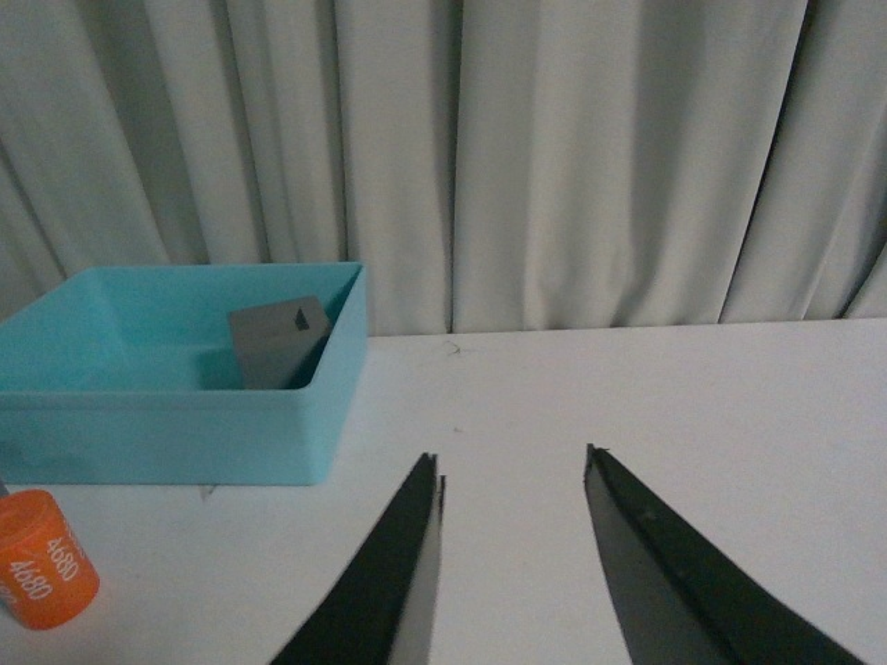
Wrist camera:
Estimate how far from the lens the orange cylinder seen at (42, 559) is. No need to be exact.
Answer: roughly 33 centimetres
alignment move for the orange cylinder seen at (42, 559)? No need to be exact.
Answer: left 25 centimetres, down 21 centimetres
